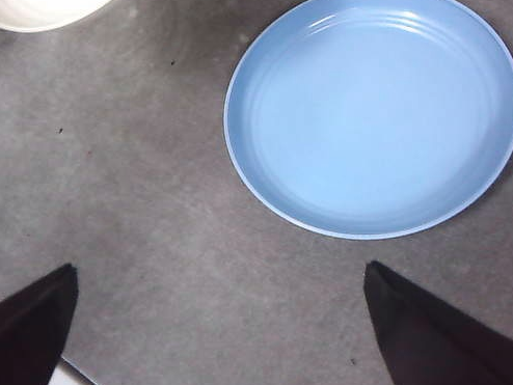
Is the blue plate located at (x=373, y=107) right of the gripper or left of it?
Should be right.
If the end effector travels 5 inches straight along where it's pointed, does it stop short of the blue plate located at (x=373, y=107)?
Yes.
